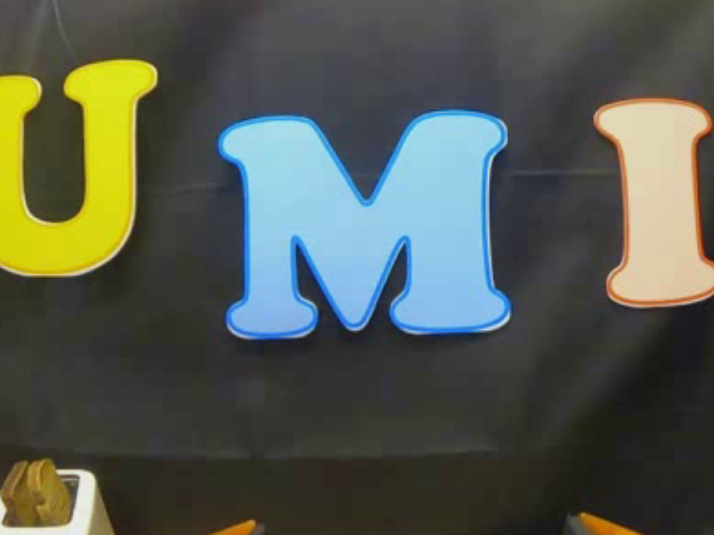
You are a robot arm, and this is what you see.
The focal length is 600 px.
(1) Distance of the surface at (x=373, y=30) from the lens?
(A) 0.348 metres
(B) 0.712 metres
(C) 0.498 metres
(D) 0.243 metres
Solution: B
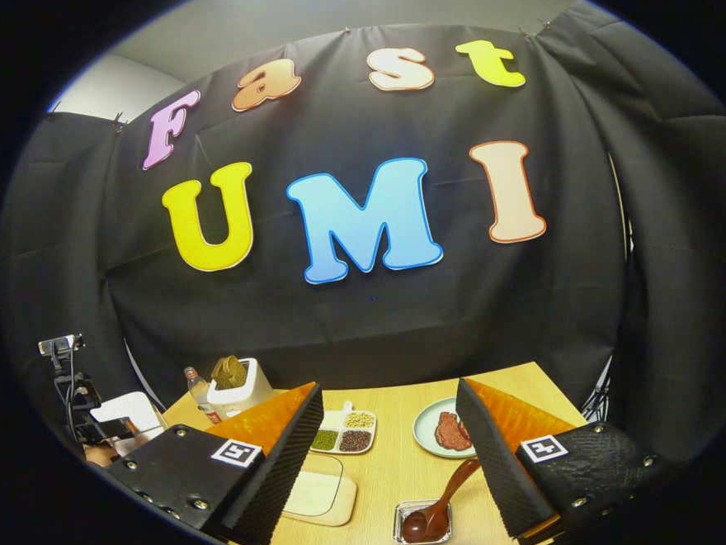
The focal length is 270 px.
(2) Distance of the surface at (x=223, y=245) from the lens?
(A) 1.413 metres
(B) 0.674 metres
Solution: B
